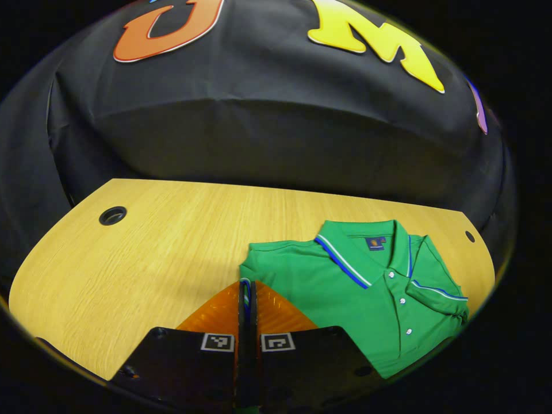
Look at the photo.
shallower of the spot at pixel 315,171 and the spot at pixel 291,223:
spot at pixel 291,223
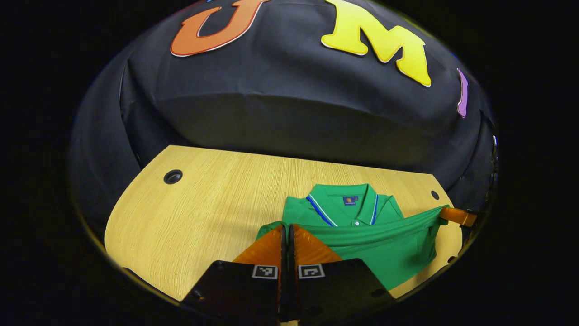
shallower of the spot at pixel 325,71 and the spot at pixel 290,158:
spot at pixel 325,71
